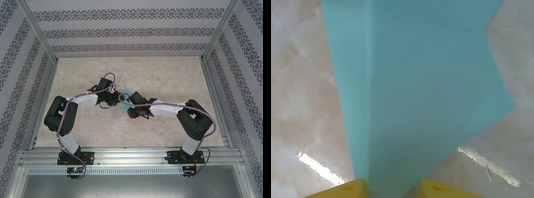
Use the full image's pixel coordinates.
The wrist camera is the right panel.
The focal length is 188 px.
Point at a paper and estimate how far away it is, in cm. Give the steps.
Location: (421, 71)
Endpoints: (342, 110), (501, 79)
Size in pixels = √((501 - 342)² + (110 - 79)²) = 162 px
Physical size ≈ 9.2 cm
Distance = focal length × physical size / size in pixels = 188 × 9.2 / 162 = 10.7 cm
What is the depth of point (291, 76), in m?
0.119
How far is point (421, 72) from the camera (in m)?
0.107
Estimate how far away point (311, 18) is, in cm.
11.8
